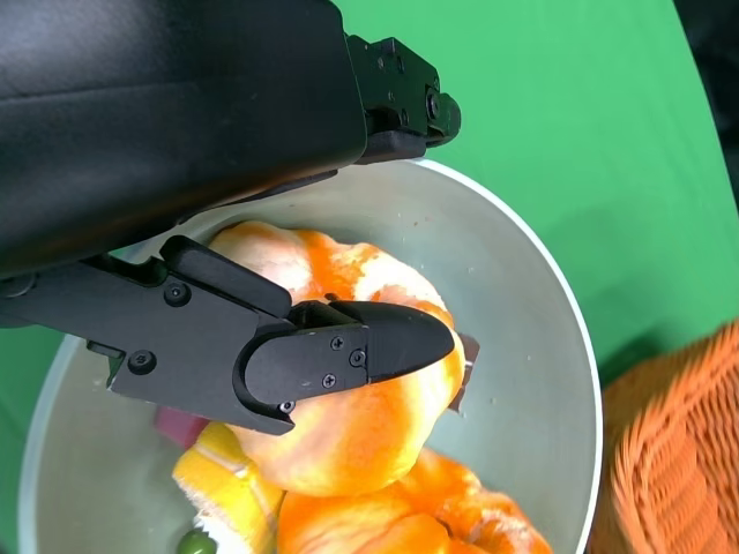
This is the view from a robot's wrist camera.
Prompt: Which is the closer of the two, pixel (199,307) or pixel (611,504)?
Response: Pixel (199,307).

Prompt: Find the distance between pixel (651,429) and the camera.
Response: 21.8 cm.

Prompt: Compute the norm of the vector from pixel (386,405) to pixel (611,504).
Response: 14.0 cm.

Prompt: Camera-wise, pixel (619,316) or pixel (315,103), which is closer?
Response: Pixel (315,103).

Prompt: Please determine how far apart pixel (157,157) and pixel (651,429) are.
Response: 24.3 cm.

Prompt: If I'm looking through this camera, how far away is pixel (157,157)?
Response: 6.8 cm.

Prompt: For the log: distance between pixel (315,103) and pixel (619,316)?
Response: 32.5 cm.

